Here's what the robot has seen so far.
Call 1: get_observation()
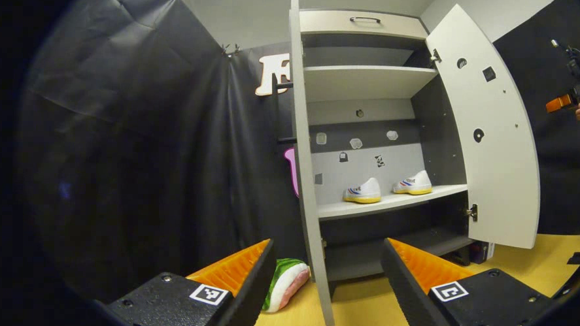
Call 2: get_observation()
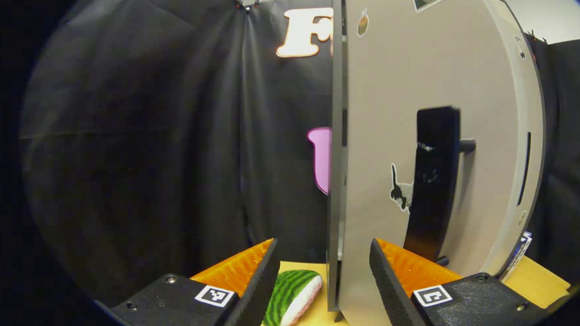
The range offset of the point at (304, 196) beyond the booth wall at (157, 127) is 38.4 cm.
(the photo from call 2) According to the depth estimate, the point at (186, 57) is 50.7 cm from the camera.
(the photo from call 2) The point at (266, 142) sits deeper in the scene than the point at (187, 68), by 30.8 cm.
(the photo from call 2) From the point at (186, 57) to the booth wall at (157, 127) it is 26.1 cm.
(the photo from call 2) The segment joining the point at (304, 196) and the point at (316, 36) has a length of 74.9 cm.
